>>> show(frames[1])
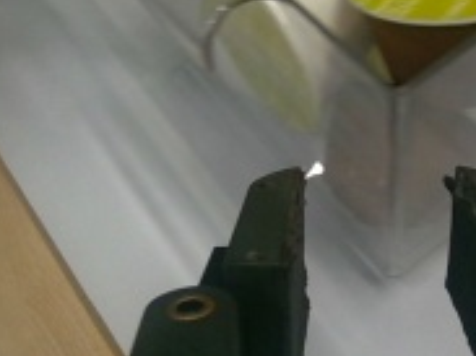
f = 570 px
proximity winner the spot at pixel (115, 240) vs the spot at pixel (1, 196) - the spot at pixel (115, 240)
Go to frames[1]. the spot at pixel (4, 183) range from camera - 10.6 inches
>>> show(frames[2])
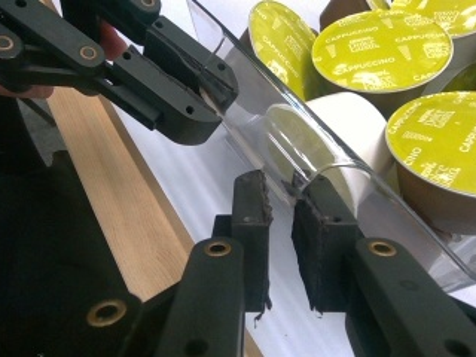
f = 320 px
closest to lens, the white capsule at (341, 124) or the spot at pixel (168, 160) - the white capsule at (341, 124)
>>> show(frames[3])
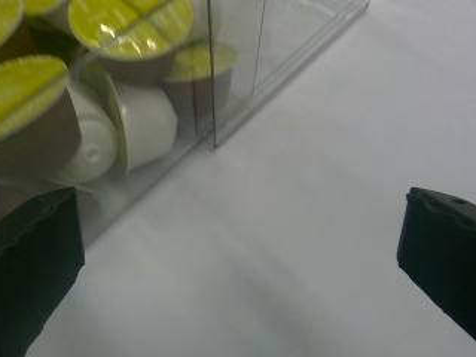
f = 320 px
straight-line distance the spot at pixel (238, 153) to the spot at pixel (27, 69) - 4.8 inches
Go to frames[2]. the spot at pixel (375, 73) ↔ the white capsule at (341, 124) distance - 1.1 inches
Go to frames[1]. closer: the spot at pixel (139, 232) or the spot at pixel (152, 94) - the spot at pixel (139, 232)
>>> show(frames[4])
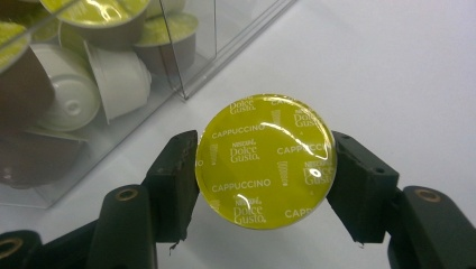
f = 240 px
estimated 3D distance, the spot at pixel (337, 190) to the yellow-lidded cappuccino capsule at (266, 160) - 1.1 inches
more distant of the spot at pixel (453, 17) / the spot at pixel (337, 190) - the spot at pixel (453, 17)
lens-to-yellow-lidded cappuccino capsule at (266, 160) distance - 3.0 inches
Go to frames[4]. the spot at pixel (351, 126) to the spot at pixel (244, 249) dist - 4.8 inches
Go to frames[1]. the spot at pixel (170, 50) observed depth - 10.4 inches
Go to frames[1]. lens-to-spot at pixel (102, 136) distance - 9.6 inches
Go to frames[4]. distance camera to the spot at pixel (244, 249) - 6.0 inches
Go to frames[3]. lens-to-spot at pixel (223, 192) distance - 7.4 inches
